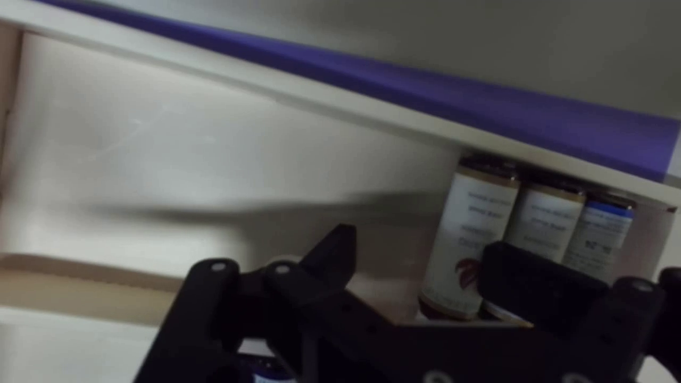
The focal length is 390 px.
Query: Estimate the real-world distance between the spot at x=29, y=101 and the spot at x=285, y=291. Measure in meters. A rough figure will do.
Result: roughly 0.10 m
Query: Estimate the real-world distance between the spot at x=51, y=284 and the spot at x=537, y=228. Measure in meters. A rough figure will do.
Result: roughly 0.17 m
Query: Estimate the real-world distance between the spot at x=19, y=217 and the spot at x=606, y=318. Measure in meters. A rough figure will do.
Result: roughly 0.18 m
Query: Find the distance between the spot at x=51, y=284 and the camera. Measure in meters. A rough figure will do.
Result: roughly 0.13 m
Query: Can you tell me which is farther away, the spot at x=606, y=318 or the spot at x=322, y=137?
Result: the spot at x=322, y=137
Query: Depth to the spot at x=19, y=217, please. Measure in meters. A rough figure will do.
Result: roughly 0.13 m
Query: How far away does the spot at x=285, y=291 sit from the point where this was shot? Measure in meters. A rough figure will do.
Result: roughly 0.11 m
